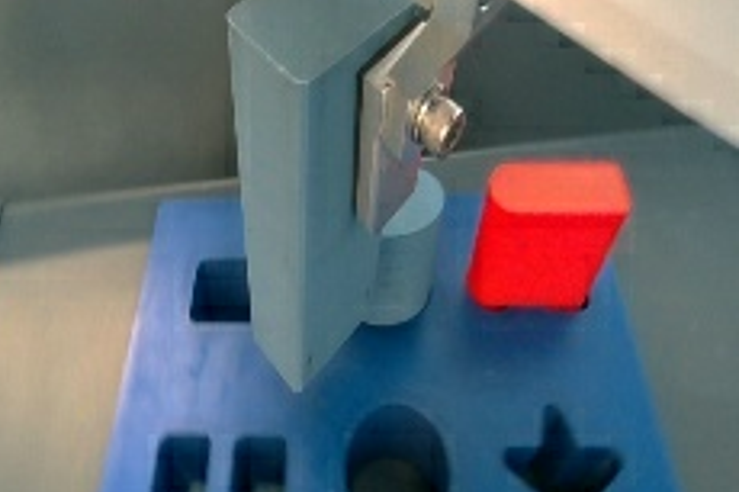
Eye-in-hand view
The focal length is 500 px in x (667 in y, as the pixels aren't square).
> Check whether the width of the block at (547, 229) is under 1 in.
no
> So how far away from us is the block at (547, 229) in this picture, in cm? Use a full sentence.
Along the camera's viewing axis, the block at (547, 229) is 19.7 cm out.
